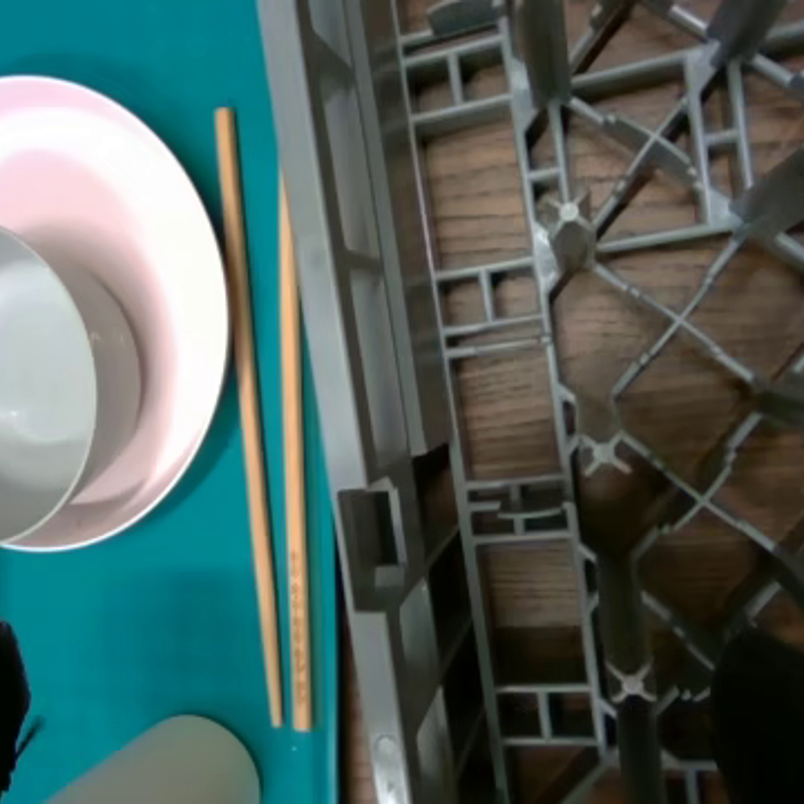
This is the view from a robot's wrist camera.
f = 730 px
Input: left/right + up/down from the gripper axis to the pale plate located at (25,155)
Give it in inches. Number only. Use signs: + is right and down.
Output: (-5.4, -1.6)
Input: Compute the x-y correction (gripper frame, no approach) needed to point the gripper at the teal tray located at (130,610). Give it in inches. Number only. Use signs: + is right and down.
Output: (-3.9, 5.4)
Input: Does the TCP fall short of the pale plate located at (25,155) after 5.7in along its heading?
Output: yes
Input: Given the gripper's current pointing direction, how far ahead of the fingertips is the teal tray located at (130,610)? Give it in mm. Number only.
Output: 169
